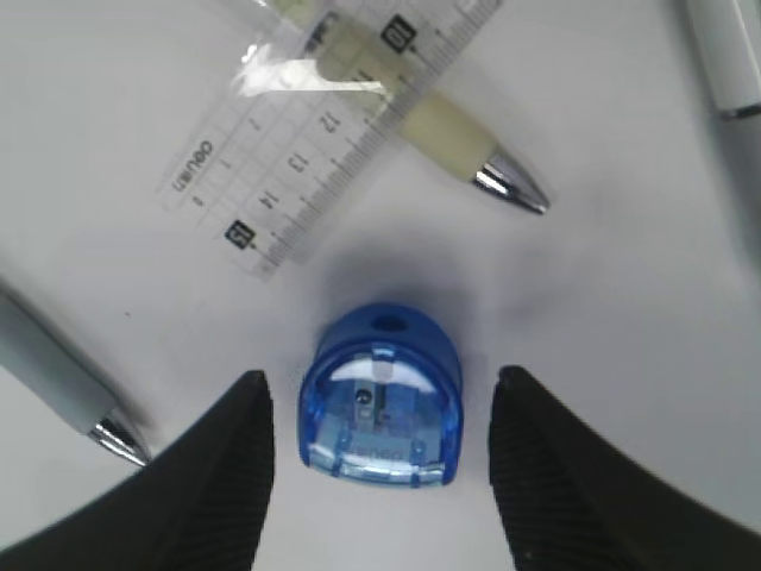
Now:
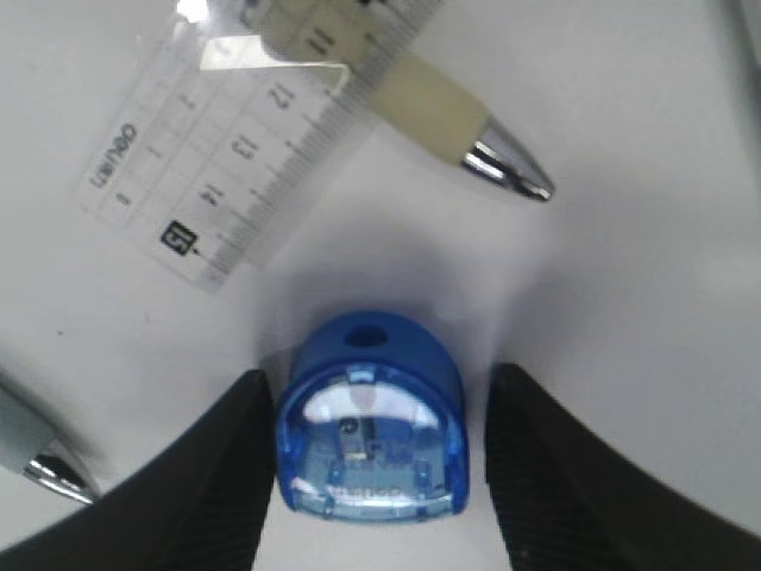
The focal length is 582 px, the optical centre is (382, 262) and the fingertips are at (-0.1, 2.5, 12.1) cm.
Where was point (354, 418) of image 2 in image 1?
[370, 390]
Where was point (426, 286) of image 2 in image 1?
[439, 283]
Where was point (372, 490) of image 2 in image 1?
[378, 453]
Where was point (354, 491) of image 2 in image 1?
[363, 452]
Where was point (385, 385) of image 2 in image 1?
[401, 364]
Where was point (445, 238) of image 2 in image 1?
[457, 243]
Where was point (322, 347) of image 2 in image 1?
[352, 329]
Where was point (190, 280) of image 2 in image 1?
[247, 269]
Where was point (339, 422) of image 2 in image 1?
[356, 393]
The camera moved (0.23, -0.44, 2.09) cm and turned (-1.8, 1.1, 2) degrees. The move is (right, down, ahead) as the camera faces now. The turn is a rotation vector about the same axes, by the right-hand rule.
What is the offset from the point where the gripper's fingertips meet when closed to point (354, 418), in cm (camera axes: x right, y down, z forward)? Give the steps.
Match in image 1: (370, 390)
Lens distortion: small
Corrected for the turn = (370, 390) rotated by (1.8, -1.1, -2) degrees = (363, 372)
Parallax in y = 372 - 418 = -46 px
Pixels from centre = 372 - 262 = 110 px
Depth = (focal length * move down - pixels from centre * move ahead) / parallax = (582 * (-0.44) - 110 * 2.09) / (-46) = (-256.08 - 229.9) / (-46) = -485.98 / (-46) = 10.6 cm
Right of the camera = (x - centre x) * depth / focal length = (354 - 382) * 10.6 / 582 = -0.5 cm
Down from the camera = (y - centre y) * depth / focal length = (418 - 262) * 10.6 / 582 = 2.8 cm
Offset = (right, down, depth) - fingertips = (-0.5, 2.8, 10.6) - (-0.1, 2.5, 12.1) = (-0.4, 0.3, -1.5) cm
Between the fingers? yes
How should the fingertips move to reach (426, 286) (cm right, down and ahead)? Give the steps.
Match in image 1: (439, 283)
Lens distortion: small
Corrected for the turn = (439, 283) rotated by (1.8, -1.1, -2) degrees = (428, 263)
Parallax in y = 263 - 286 = -23 px
Pixels from centre = 263 - 262 = 1 px
Depth = (focal length * move down - pixels from centre * move ahead) / parallax = (582 * (-0.44) - 1 * 2.09) / (-23) = (-256.08 - 2.09) / (-23) = -258.17 / (-23) = 11.2 cm
Right of the camera = (x - centre x) * depth / focal length = (426 - 382) * 11.2 / 582 = 0.8 cm
Down from the camera = (y - centre y) * depth / focal length = (286 - 262) * 11.2 / 582 = 0.5 cm
Offset = (right, down, depth) - fingertips = (0.8, 0.5, 11.2) - (-0.1, 2.5, 12.1) = (0.9, -2.0, -0.9) cm
Between the fingers? no
